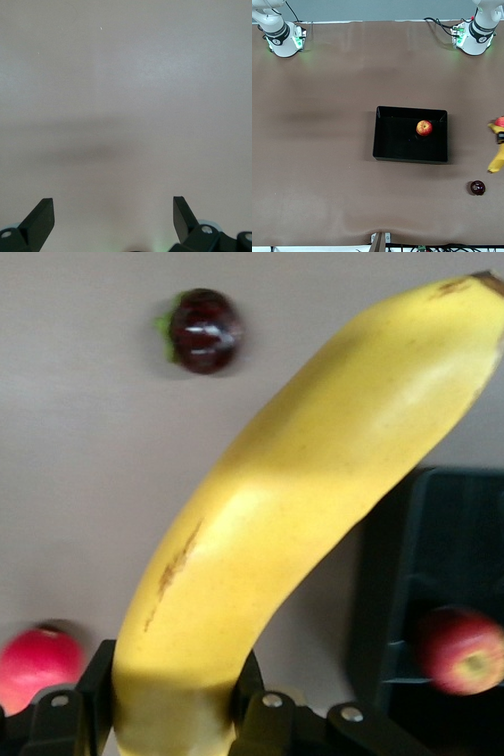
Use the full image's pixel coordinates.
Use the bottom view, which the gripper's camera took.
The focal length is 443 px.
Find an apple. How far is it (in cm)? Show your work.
Pixel: (463, 650)
Edge pixels: (463, 608), (463, 695)
Span in pixels = 695 - 608 = 87 px
True span ~ 7.4 cm
Depth = focal length * true span / span in pixels = 443 * 7.4 / 87 = 37.7 cm
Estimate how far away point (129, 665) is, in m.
0.122
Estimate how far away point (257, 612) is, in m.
0.114
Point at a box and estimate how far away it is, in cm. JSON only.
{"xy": [404, 578], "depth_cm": 33.2}
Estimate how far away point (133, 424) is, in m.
0.382
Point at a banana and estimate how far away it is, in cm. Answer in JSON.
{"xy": [290, 521], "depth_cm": 10.4}
